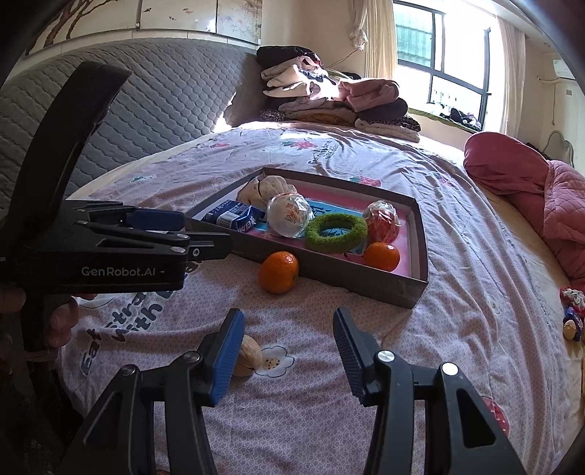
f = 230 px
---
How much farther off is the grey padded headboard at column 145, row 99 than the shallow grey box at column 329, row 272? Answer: 0.352m
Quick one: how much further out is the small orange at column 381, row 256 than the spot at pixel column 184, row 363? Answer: 0.148m
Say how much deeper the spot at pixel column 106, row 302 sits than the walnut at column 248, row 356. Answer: 0.042m
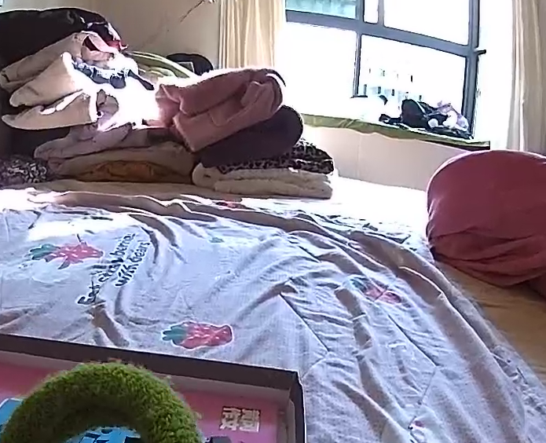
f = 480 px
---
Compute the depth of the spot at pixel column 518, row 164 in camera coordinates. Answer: 0.809m
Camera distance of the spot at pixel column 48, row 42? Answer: 1.350m
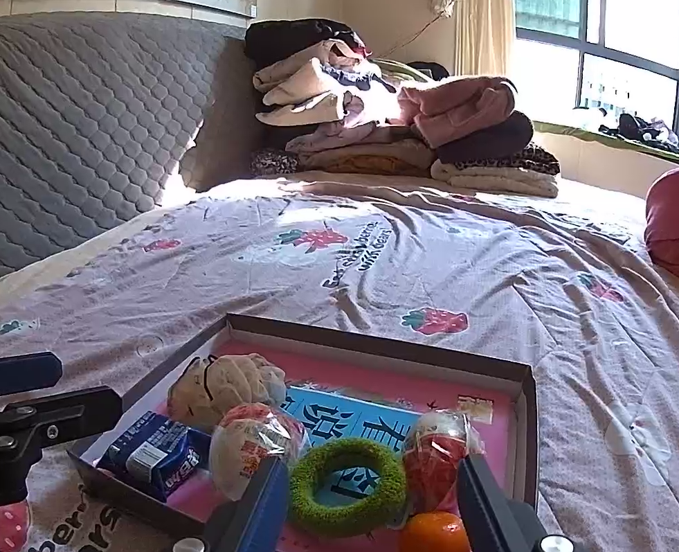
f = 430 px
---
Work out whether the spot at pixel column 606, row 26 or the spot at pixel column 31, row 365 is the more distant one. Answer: The spot at pixel column 606, row 26
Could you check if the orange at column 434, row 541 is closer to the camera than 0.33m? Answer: Yes
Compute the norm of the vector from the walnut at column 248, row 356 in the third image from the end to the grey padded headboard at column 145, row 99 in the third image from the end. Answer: 0.957m
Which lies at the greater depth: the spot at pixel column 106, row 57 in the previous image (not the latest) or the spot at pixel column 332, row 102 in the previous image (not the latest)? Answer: The spot at pixel column 332, row 102 in the previous image (not the latest)
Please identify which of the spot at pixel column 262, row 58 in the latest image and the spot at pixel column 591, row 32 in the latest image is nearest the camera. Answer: The spot at pixel column 262, row 58 in the latest image
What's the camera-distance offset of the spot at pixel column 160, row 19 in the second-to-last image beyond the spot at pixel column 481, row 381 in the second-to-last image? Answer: 2.233m
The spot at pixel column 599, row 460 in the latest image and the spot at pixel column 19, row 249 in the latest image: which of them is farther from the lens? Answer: The spot at pixel column 19, row 249 in the latest image
